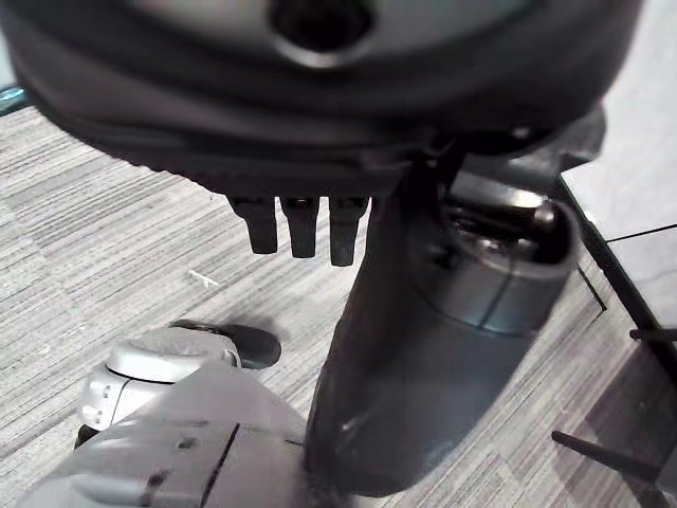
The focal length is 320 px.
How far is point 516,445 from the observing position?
0.70 meters

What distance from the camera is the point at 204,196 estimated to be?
572mm

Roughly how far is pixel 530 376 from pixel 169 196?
847 millimetres

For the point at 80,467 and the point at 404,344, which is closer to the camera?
the point at 404,344

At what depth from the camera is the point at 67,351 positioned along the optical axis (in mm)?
474

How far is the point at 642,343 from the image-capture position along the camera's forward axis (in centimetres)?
87.0

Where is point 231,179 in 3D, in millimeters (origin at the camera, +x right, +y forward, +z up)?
(-24, 71, 19)

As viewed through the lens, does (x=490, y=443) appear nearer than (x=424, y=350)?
No

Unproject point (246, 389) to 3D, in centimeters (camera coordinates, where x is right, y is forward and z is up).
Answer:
(-5.8, 20.1, -7.8)

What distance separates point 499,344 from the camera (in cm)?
6.2

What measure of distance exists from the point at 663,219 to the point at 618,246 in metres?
0.14

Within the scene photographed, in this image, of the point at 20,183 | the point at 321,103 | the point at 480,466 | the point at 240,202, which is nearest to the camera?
the point at 321,103

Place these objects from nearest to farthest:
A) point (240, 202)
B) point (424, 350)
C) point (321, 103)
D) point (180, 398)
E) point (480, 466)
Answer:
point (321, 103) < point (424, 350) < point (240, 202) < point (180, 398) < point (480, 466)

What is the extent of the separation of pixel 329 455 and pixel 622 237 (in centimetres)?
103.9

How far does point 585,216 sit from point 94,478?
1.09m

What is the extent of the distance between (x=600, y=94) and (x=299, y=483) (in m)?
0.15

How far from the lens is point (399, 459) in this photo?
0.298 feet

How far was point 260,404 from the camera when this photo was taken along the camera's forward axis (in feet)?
0.60

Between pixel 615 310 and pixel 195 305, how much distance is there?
103.9cm

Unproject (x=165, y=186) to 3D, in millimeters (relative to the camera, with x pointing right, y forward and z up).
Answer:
(-302, 556, 139)

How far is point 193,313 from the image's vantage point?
20.95 inches

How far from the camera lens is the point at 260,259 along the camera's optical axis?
590 mm

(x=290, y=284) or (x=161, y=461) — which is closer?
(x=161, y=461)
